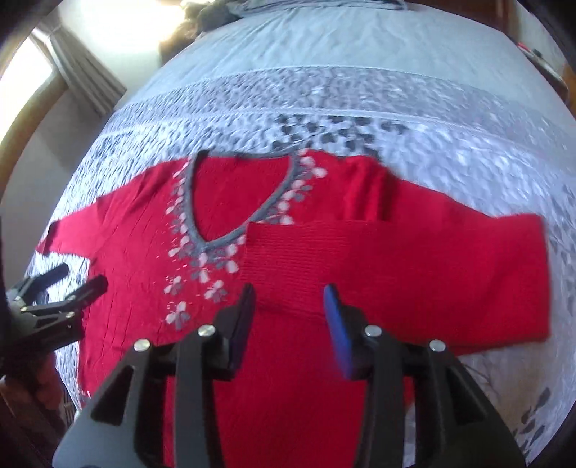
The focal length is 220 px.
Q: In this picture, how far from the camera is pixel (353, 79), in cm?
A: It's about 31.8 centimeters away.
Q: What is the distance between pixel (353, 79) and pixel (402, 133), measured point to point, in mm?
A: About 167 millimeters, straight-line.
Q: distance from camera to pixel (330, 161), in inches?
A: Close to 9.7 inches.
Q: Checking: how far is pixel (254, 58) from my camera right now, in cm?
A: Roughly 43.8 centimeters from the viewpoint.
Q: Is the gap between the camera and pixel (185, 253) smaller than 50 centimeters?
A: Yes
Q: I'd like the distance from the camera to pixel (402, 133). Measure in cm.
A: I'd estimate 25.0 centimeters.
